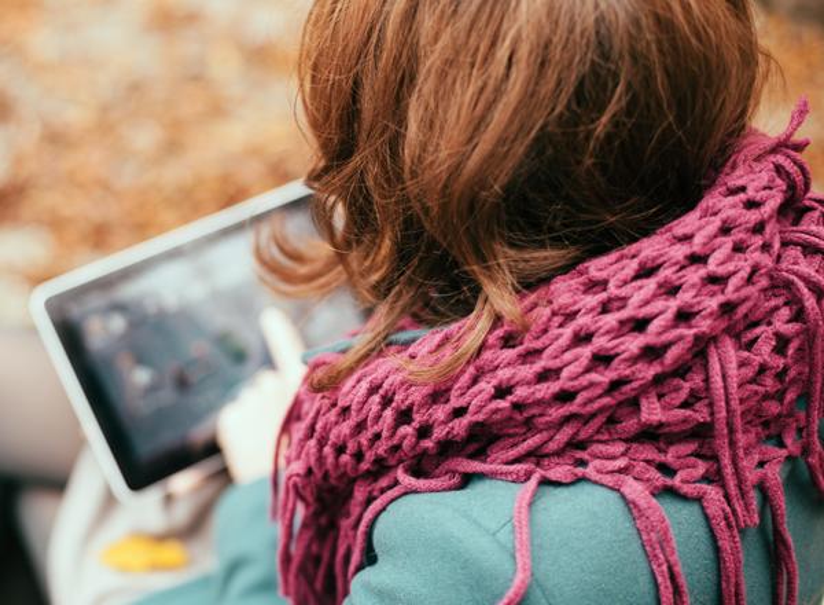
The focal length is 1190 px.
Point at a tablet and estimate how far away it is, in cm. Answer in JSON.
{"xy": [172, 337], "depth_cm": 82.0}
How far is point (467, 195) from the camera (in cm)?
57.1
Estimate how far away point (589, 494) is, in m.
0.560
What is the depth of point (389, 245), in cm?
62.3
